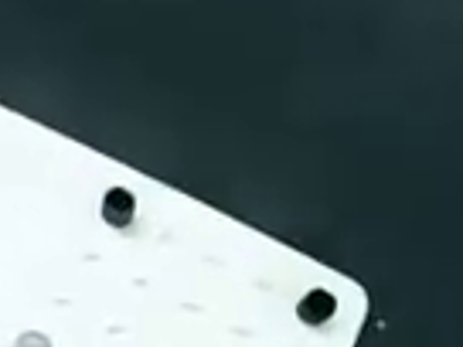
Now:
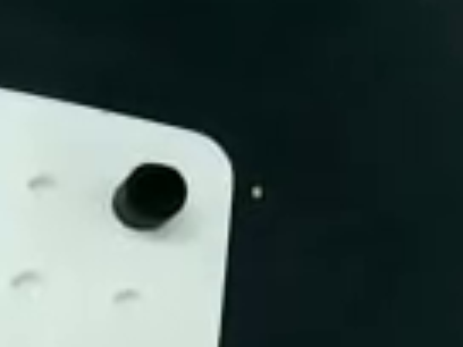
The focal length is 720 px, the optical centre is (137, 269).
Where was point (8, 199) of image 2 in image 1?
[243, 288]
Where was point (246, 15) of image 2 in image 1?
[405, 221]
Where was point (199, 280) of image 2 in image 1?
out of view
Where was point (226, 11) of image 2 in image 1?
[393, 216]
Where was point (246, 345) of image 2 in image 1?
out of view
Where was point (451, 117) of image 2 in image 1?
out of view
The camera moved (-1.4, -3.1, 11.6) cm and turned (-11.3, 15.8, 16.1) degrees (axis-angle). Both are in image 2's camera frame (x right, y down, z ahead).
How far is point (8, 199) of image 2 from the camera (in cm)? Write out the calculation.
In image 1: (243, 288)
Lens distortion: small
Corrected for the turn = (243, 288) rotated by (11.3, -15.8, -16.1) degrees = (26, 143)
Disparity in y = 143 - 199 = -56 px
Pixels from centre = 143 - 269 = -126 px
Depth = (focal length × move down - pixels from centre × move ahead) / disparity = (720 × (-3.1) - (-126) × 11.6) / (-56) = (-2232 - (-1461.6)) / (-56) = -770.4 / (-56) = 13.8 cm
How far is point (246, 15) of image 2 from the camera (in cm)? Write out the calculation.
In image 1: (405, 221)
Lens distortion: too large to triangulate
Estimated depth ≈ 17.6 cm
